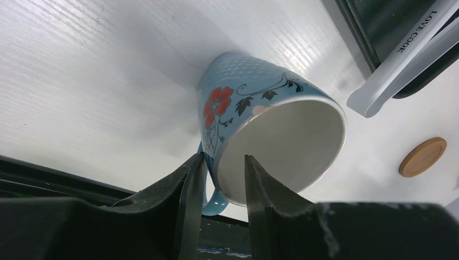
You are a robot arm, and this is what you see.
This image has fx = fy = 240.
- The blue cup: still ahead of the fingertips after they advance 3.2 in in the direction they face?
A. No
B. Yes
- A.
- Does reaching the blue cup mean moving the hand left or right?
A. left
B. right
- B.
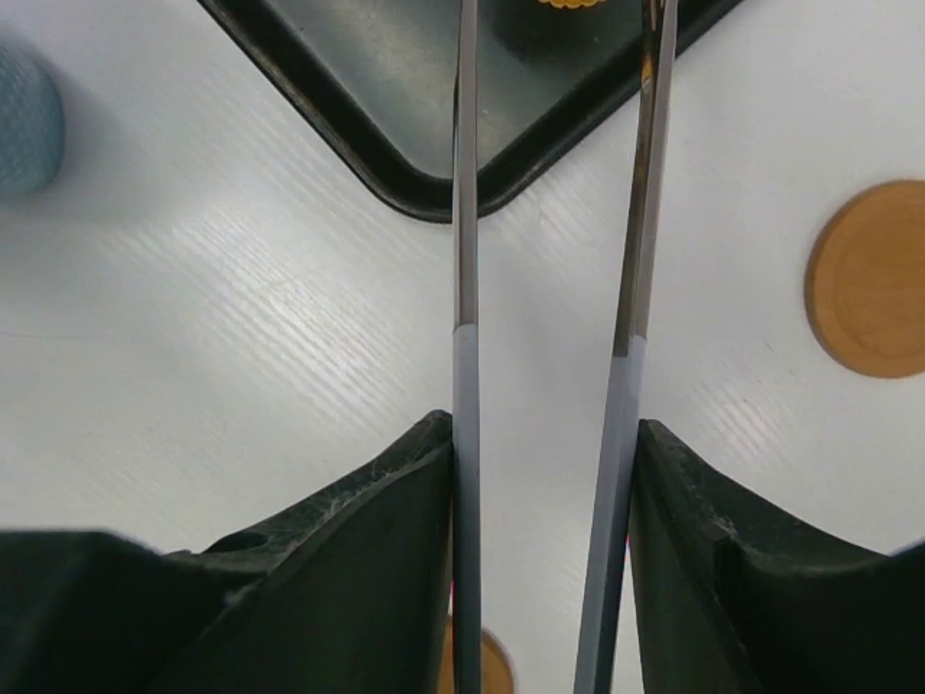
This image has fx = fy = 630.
- The blue cup: still ahead of the fingertips after they advance 2 in in the direction they face?
A. No
B. Yes
- B.
- Does reaching the black tray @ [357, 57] mean moving the hand left or right?
A. left
B. right
- A.
